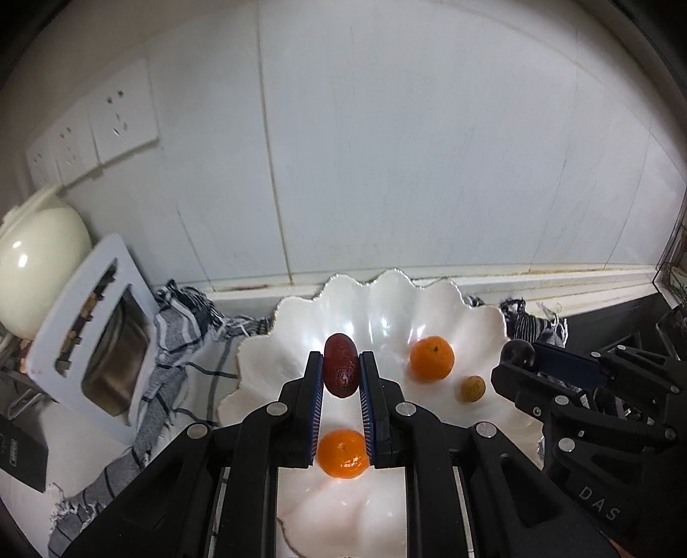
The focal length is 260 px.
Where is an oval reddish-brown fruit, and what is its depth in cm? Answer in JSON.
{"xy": [342, 365], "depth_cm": 11.4}
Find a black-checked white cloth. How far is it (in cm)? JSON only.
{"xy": [194, 372], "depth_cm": 25.7}
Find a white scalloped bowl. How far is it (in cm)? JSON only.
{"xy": [330, 518], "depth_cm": 15.0}
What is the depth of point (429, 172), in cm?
22.7
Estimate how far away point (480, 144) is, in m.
0.203
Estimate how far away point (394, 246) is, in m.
0.287
